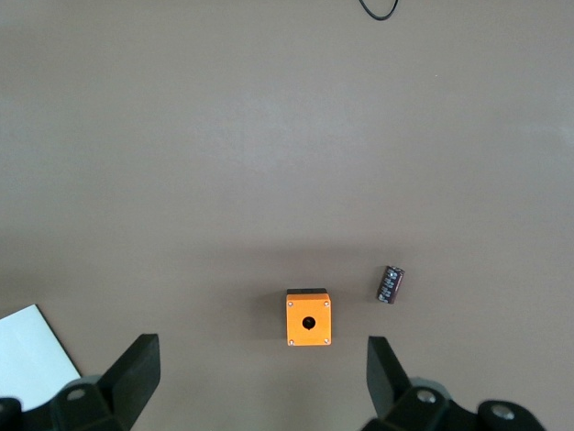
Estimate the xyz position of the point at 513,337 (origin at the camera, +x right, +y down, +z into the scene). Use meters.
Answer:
(0.420, 0.225, 0.646)

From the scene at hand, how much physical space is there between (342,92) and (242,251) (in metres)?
0.326

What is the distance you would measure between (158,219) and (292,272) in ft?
0.835

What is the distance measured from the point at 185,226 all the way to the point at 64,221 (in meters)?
0.215

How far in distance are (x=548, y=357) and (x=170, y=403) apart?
713 mm

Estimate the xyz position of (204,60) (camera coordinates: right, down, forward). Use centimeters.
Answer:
(-13.9, -26.2, 59.8)

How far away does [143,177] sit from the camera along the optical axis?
61.8 cm

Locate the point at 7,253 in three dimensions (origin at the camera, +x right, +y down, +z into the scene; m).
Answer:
(-0.499, 0.068, 0.633)

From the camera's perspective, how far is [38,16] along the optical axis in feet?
1.939

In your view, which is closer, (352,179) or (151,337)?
(151,337)

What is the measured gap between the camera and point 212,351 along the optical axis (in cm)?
65.1

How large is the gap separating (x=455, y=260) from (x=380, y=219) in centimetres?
15.6

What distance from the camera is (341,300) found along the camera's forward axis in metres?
0.640

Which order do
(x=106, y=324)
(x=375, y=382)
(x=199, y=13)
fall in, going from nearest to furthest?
1. (x=375, y=382)
2. (x=199, y=13)
3. (x=106, y=324)

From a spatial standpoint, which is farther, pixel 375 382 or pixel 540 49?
pixel 540 49

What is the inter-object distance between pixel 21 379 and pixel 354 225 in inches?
22.69

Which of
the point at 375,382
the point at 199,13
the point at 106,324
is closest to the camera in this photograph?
the point at 375,382

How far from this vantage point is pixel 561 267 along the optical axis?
0.632 meters

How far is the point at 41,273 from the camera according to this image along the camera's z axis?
637mm

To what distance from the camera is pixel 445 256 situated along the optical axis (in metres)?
0.631

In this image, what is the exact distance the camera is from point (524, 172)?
0.615 meters

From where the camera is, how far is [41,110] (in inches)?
23.89

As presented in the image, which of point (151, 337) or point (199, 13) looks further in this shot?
point (199, 13)
